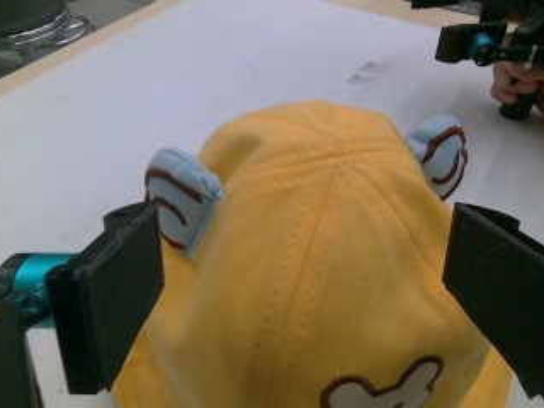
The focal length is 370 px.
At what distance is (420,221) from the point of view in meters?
0.120

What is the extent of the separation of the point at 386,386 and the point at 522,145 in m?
0.285

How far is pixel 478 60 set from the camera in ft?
0.807

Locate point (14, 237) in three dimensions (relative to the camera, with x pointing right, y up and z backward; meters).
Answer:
(-0.178, -0.023, -0.251)

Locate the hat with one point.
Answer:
(332, 237)

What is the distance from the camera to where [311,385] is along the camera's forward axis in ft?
0.383

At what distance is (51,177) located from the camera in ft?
0.945

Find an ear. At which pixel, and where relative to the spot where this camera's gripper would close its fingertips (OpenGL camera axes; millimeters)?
[179,192], offset (-46, 12, -36)

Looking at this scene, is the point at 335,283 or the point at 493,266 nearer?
the point at 493,266

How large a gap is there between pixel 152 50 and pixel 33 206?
0.237 meters

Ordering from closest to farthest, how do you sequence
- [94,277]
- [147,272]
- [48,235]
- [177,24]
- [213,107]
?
[94,277]
[147,272]
[48,235]
[213,107]
[177,24]

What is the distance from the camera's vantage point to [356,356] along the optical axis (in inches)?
4.59

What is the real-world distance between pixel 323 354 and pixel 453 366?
0.037 metres

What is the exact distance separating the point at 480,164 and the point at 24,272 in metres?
0.316

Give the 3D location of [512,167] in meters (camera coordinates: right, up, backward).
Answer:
(0.192, 0.029, -0.296)

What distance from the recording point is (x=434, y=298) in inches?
4.23

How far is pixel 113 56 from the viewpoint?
41.1 cm

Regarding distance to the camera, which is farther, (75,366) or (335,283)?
(335,283)

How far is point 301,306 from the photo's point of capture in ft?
0.392
